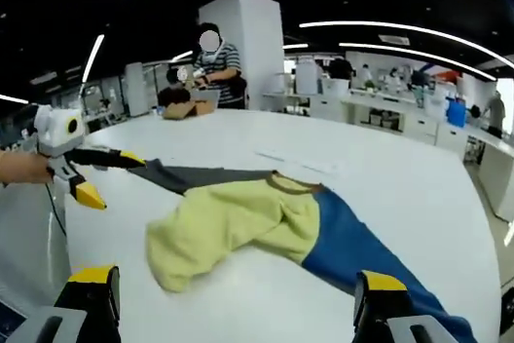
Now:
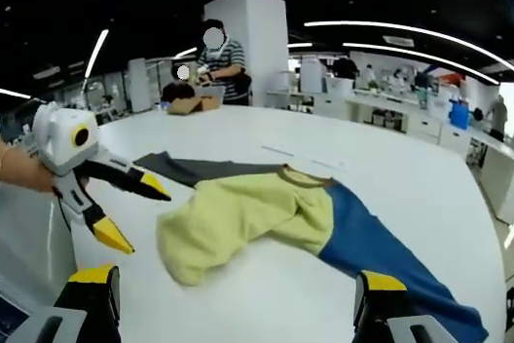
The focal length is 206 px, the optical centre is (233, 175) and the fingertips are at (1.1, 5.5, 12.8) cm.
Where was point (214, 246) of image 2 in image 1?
[197, 255]
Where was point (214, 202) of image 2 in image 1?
[201, 210]
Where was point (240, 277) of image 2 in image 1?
[226, 284]
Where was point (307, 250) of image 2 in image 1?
[290, 259]
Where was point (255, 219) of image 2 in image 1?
[239, 228]
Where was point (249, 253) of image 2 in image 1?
[233, 262]
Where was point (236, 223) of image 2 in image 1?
[220, 232]
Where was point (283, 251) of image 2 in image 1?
[267, 260]
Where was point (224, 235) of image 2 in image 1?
[208, 244]
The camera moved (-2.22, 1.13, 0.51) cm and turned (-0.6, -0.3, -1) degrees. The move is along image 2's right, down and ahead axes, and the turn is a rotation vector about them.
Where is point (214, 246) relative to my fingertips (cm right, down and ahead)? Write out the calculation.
Match in image 1: (197, 255)
Lens distortion: too large to triangulate
Depth ≈ 24.9 cm
Right of the camera ≈ -2.4 cm
Down from the camera ≈ 9.0 cm
From the fingertips = (right, down, depth) − fingertips = (-2.4, 9.0, 24.9) − (1.1, 5.5, 12.8) = (-3.5, 3.5, 12.1) cm
Between the fingers? no
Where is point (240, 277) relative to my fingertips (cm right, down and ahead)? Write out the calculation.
Match in image 1: (226, 284)
Lens distortion: too large to triangulate
Depth ≈ 22.2 cm
Right of the camera ≈ 0.9 cm
Down from the camera ≈ 12.0 cm
From the fingertips = (right, down, depth) − fingertips = (0.9, 12.0, 22.2) − (1.1, 5.5, 12.8) = (-0.2, 6.5, 9.4) cm
Between the fingers? no
